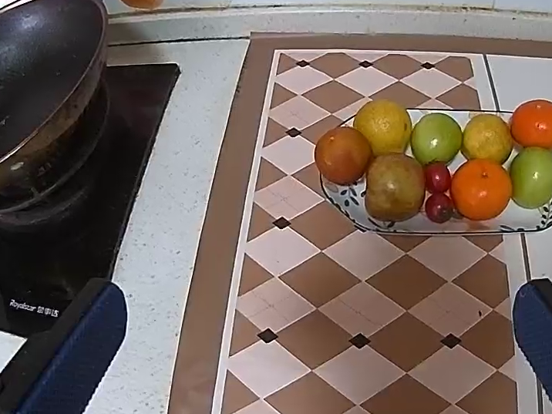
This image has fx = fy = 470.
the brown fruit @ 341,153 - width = 54 millimetres
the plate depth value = 479 millimetres
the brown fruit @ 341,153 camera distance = 449 millimetres
